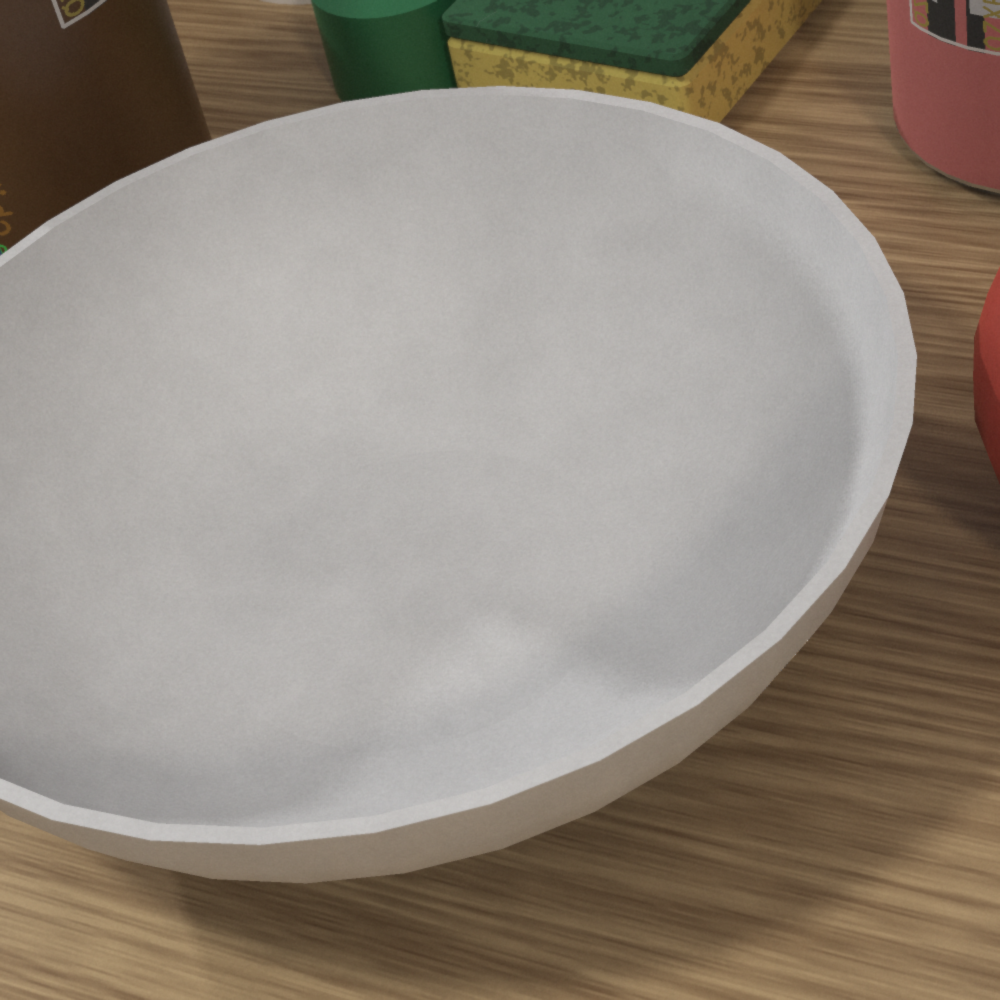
The distance between the camera and the cap @ (385, 46) comes out to 20.0 inches.
The estimated depth of the surface at (963, 230) from the camera is 17.7 inches.
The z-distance from the camera to the bowl @ (424, 474) is 16.4 inches.
The camera is separated from the surface at (236, 578) by 16.0 inches.
Looking at the surface at (501, 402) and the surface at (412, 865), the one further back is the surface at (501, 402).
Relative to the camera, the surface at (553, 818) sits at a depth of 12.1 inches.
